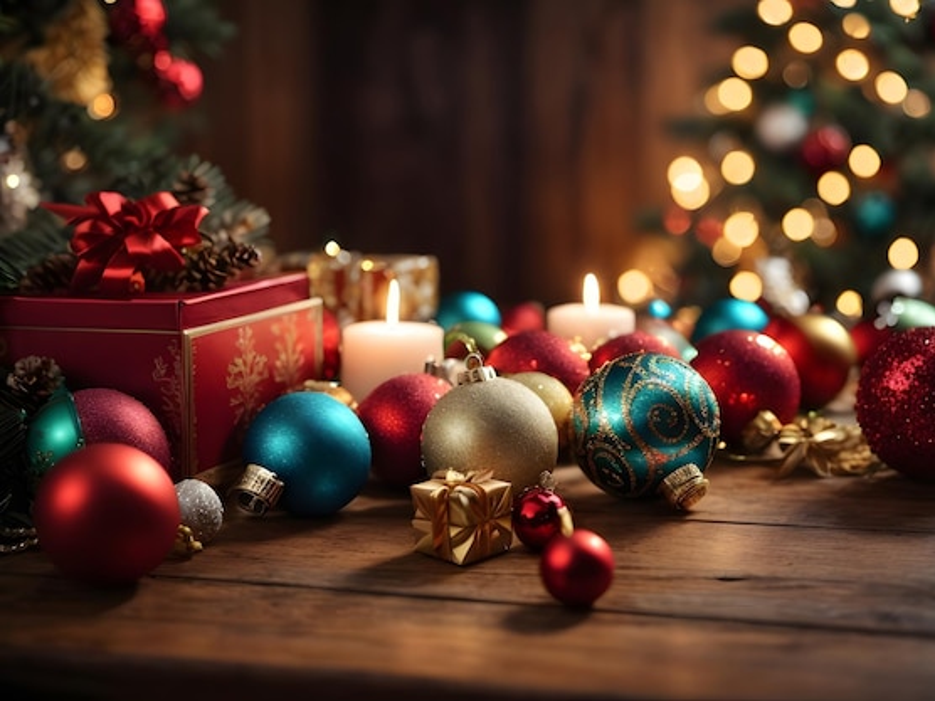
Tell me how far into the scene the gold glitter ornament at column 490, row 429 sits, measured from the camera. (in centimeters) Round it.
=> 83 cm
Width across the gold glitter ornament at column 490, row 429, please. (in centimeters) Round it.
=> 6 cm
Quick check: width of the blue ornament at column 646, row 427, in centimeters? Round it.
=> 7 cm
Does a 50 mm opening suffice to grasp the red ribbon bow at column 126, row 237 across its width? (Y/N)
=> N
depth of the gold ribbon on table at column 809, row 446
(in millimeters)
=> 925 mm
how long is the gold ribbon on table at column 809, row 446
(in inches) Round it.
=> 3 in
